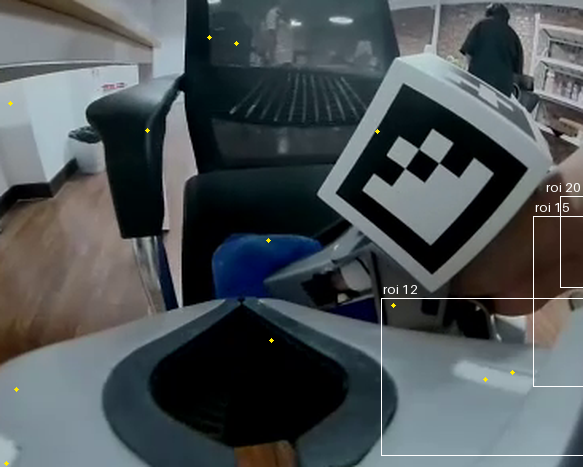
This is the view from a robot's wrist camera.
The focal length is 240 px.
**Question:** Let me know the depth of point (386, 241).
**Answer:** 9.8 cm

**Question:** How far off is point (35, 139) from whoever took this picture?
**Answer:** 76.0 cm

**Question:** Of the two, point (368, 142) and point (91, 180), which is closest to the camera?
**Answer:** point (368, 142)

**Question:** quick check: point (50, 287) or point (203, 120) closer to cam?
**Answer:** point (203, 120)

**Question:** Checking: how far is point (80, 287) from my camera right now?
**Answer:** 66.0 cm

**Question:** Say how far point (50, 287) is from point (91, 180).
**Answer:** 93.1 cm

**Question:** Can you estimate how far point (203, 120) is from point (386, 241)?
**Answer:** 40.9 cm

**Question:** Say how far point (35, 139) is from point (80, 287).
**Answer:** 92.1 cm

